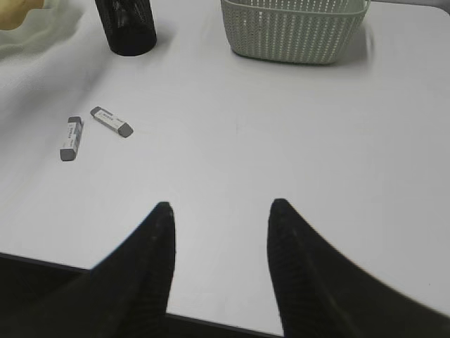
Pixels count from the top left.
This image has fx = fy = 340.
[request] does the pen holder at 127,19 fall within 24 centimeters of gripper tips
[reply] no
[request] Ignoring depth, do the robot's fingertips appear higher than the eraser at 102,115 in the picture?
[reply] no
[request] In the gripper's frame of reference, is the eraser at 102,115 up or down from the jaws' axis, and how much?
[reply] 6.3 centimeters down
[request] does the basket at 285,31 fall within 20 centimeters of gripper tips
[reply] no
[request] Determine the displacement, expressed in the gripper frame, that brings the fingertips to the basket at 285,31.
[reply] 9.0 centimeters right; 3.4 centimeters up; 38.3 centimeters forward
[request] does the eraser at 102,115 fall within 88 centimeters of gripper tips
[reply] yes
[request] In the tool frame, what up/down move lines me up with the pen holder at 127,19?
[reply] 4.6 centimeters up
